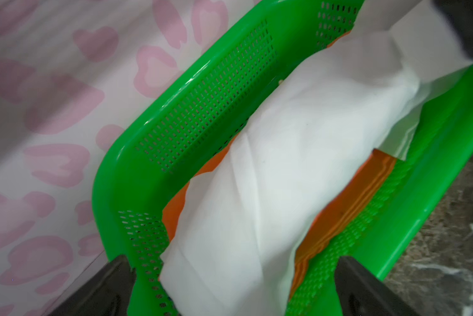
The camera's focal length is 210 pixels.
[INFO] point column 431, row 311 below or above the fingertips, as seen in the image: below
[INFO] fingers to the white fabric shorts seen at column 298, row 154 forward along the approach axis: 67 millimetres
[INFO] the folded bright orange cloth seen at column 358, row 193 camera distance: 190 millimetres
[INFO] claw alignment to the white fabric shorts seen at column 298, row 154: 44 millimetres to the right and 16 millimetres up
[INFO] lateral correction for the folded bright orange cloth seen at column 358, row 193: right
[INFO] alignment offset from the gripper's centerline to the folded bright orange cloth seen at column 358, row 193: 110 millimetres to the right and 34 millimetres down
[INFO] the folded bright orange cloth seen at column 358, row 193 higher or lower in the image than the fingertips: higher
